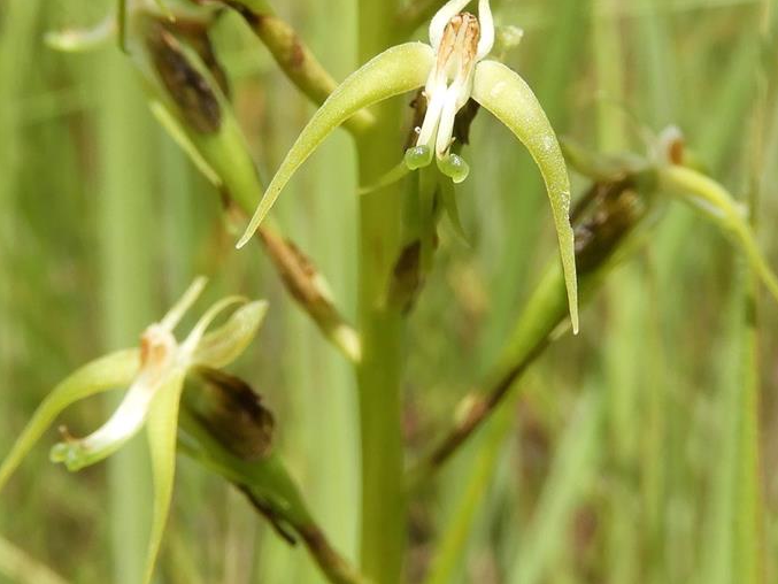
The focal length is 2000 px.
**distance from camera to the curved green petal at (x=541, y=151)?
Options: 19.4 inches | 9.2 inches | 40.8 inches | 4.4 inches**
4.4 inches

